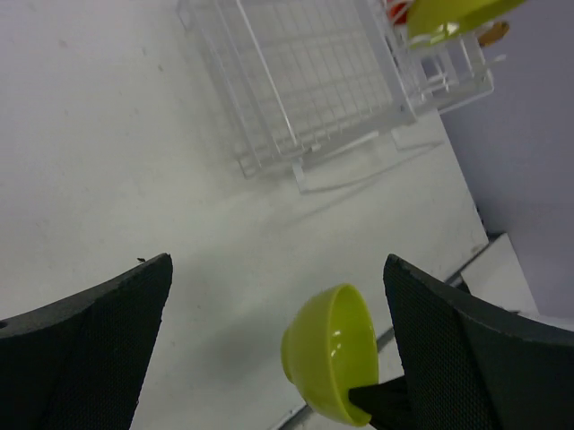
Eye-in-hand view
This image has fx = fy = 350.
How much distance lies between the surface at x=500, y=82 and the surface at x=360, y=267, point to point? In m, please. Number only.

0.462

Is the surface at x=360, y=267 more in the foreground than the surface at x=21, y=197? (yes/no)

No

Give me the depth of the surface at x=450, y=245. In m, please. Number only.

0.701

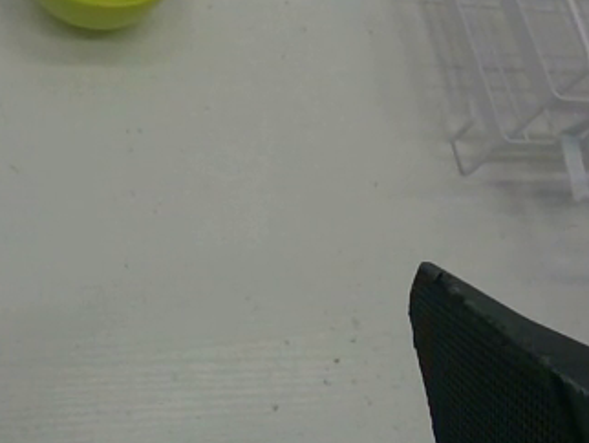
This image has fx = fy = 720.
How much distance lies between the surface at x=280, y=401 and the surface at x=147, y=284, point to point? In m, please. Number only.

0.105

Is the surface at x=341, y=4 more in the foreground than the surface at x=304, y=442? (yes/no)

No

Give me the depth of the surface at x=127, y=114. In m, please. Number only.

0.464

